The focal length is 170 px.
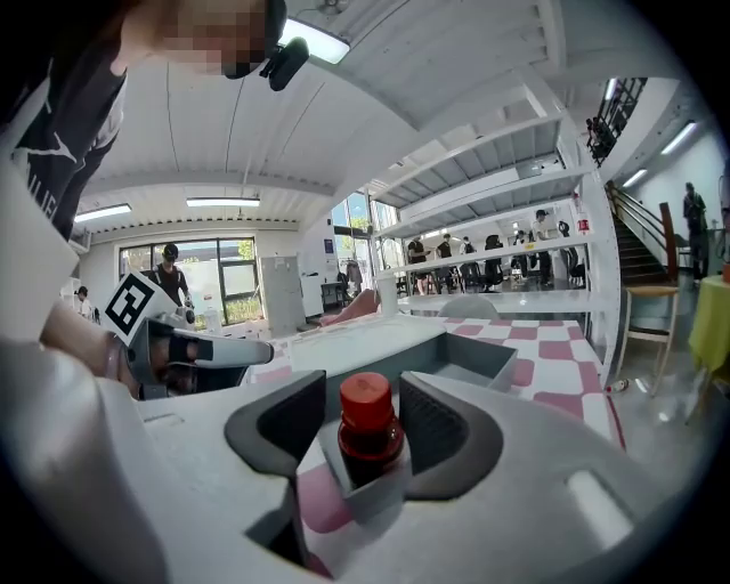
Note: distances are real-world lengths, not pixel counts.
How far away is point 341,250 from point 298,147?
3.600m

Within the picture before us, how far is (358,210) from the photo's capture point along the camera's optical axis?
5915 mm

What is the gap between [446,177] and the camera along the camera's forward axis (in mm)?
1430

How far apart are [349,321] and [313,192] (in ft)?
9.737

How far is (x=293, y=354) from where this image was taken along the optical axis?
0.237m

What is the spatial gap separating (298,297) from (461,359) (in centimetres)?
434.3

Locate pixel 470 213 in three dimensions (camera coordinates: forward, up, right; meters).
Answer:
(1.404, 0.711, 1.024)

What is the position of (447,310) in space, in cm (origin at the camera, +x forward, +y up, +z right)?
(77.7, -10.6, 41.0)

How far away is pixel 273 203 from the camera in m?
3.288

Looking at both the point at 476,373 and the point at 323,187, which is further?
the point at 323,187

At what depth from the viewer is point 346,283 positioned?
17.181ft

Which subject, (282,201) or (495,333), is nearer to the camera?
(495,333)

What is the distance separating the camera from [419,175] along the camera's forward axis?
1.381 metres

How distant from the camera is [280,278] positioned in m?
3.920

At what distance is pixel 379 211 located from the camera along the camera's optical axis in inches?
268.80

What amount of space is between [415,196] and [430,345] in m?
2.028

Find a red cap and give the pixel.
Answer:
(367, 399)

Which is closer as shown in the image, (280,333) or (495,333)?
(495,333)
